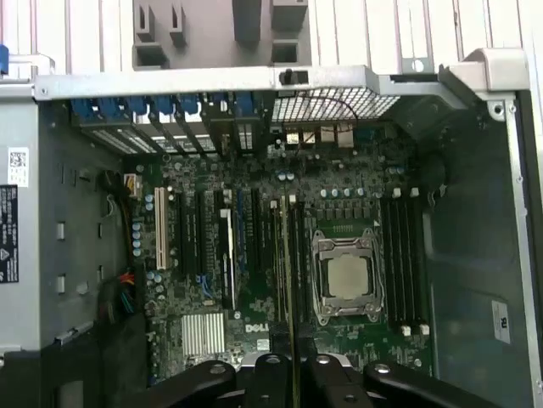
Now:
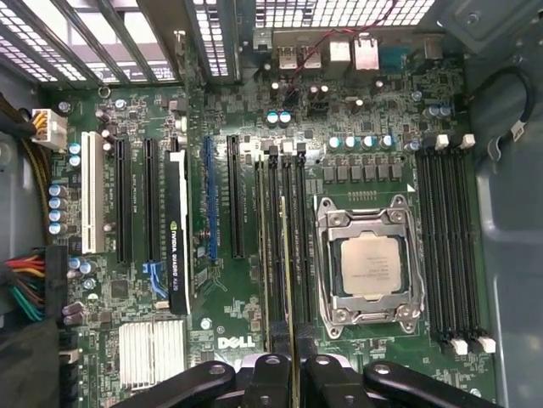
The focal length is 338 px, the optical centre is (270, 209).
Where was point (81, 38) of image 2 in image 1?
[163, 137]
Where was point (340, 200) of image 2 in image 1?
[328, 231]
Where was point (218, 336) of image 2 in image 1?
[245, 323]
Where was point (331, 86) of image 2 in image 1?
[322, 153]
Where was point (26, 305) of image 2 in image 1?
[127, 304]
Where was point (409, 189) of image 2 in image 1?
[375, 224]
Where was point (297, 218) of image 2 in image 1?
[298, 244]
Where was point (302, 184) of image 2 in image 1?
[302, 221]
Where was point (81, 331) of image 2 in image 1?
[154, 320]
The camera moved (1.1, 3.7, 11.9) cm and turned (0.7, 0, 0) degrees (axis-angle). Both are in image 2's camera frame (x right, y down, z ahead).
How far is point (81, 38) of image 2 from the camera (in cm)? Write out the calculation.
Same point in image 1: (163, 137)
Lens distortion: small
Corrected for the turn = (163, 137) rotated by (-0.7, 0, 0) degrees = (163, 141)
Parallax in y = 141 - 38 = 103 px
Pixels from centre = 141 - 209 = -68 px
Depth = (focal length × move down - pixels from centre × move ahead) / parallax = (338 × 3.7 - (-68) × 11.9) / 103 = (1250.6 - (-809.2)) / 103 = 2059.8 / 103 = 20.0 cm
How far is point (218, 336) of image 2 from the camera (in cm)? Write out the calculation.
Same point in image 1: (245, 323)
Lens distortion: small
Corrected for the turn = (245, 323) rotated by (-0.7, 0, 0) degrees = (245, 328)
Parallax in x = 245 - 218 = 27 px
Pixels from centre = 245 - 270 = -25 px
Depth = (focal length × move right - pixels from centre × move ahead) / parallax = (338 × 1.1 - (-25) × 11.9) / 27 = (371.8 - (-297.5)) / 27 = 669.3 / 27 = 24.8 cm
